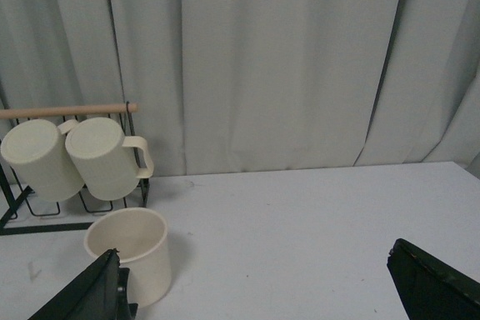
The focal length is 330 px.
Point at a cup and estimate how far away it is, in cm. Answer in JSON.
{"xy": [134, 231], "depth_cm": 42.6}
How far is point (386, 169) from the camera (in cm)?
65.5
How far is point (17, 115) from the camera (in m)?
0.468
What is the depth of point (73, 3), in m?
0.444
